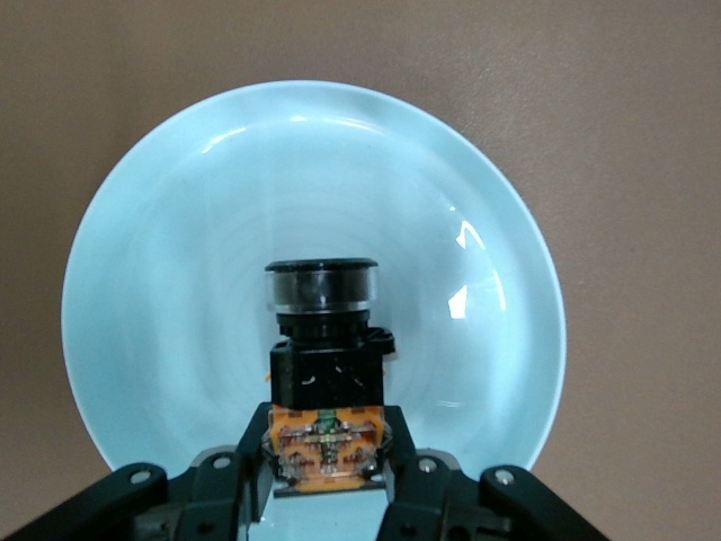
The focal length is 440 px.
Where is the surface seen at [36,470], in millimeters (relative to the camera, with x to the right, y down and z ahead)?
(-148, 90, 195)

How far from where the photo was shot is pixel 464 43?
153mm

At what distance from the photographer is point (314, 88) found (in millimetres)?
145

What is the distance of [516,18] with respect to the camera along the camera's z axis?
0.15 m

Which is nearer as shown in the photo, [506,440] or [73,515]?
[73,515]

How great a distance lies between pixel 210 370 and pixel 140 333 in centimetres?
3.2

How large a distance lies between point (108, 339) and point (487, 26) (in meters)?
0.18

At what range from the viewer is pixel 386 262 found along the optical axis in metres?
0.16

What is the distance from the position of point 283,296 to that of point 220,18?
11.1 cm

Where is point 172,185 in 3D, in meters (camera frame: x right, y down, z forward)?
(-0.071, -0.033, 0.163)

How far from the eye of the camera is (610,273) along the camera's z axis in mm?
159

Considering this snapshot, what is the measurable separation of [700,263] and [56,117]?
9.84 inches

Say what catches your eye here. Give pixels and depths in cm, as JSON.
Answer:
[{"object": "switch", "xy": [326, 372], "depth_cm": 12.1}, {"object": "blue plate", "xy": [168, 225], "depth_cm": 16.7}]

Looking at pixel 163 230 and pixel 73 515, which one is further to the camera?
pixel 163 230

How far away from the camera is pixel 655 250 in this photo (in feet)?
0.51

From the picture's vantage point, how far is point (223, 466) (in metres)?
0.12

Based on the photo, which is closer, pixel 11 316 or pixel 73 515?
pixel 73 515

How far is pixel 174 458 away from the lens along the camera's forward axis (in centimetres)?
17.5
